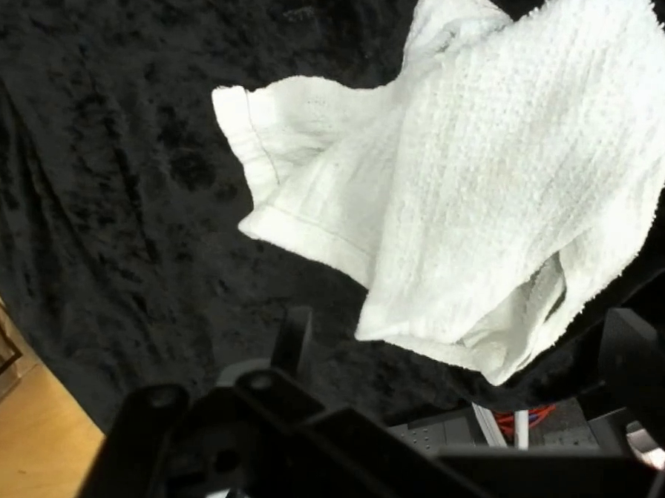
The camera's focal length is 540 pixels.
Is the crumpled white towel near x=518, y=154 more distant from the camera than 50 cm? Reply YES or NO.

NO

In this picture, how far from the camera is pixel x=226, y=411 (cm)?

Its depth is about 11.3 cm.

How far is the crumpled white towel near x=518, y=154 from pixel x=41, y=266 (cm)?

24.7 cm

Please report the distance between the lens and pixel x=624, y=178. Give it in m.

0.215 m from the camera.

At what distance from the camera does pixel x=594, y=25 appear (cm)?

Close to 19.2 cm.

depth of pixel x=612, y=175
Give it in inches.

I'd say 8.4 in.

